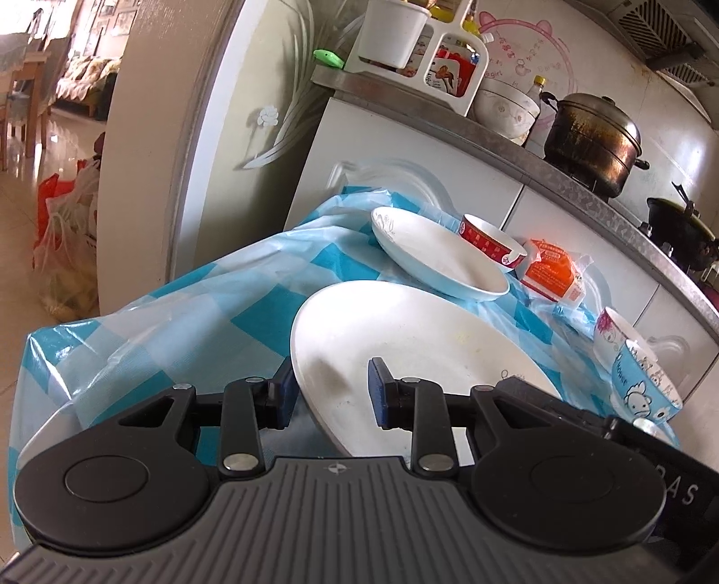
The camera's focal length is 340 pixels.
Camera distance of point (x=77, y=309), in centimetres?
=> Roughly 68.3 centimetres from the viewpoint.
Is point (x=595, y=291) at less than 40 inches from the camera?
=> yes
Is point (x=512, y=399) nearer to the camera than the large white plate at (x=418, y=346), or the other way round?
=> Point (x=512, y=399) sits closer.
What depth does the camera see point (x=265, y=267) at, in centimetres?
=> It's 21.6 centimetres away.
